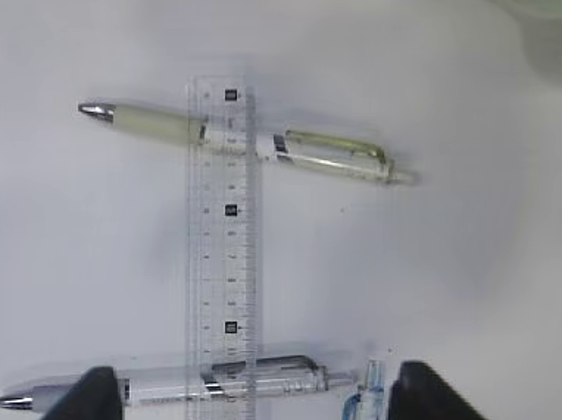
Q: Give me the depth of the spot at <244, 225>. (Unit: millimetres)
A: roughly 318 mm
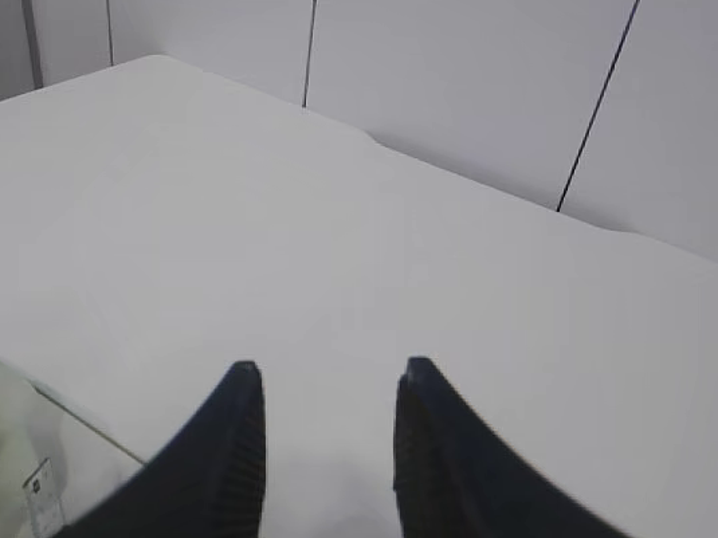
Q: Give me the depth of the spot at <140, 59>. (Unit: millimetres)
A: roughly 1063 mm
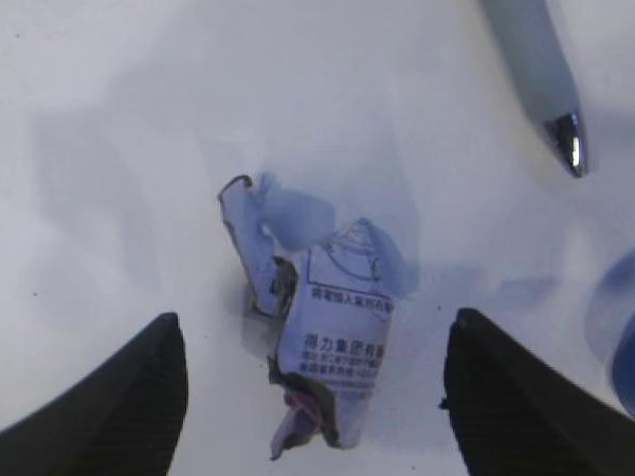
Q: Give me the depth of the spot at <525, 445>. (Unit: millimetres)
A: roughly 82 mm
